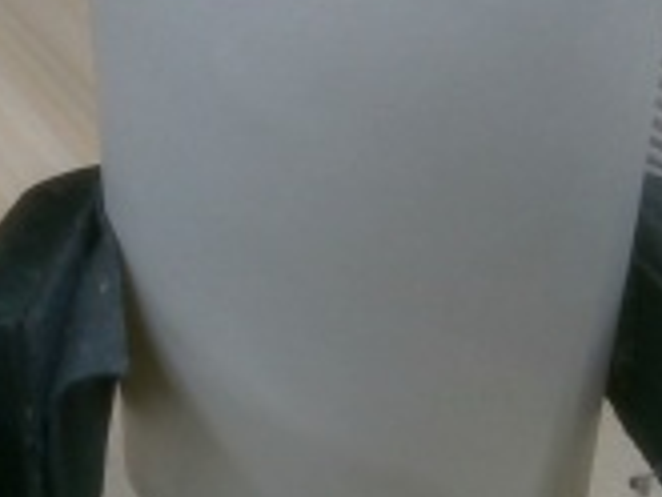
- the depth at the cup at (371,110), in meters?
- ~0.061 meters
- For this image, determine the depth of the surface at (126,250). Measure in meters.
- ~0.075 meters
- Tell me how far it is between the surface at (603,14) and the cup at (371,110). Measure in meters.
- ~0.019 meters
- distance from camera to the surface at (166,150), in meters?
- ~0.067 meters
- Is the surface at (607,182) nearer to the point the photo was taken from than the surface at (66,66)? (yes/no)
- yes
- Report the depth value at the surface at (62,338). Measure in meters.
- ~0.068 meters
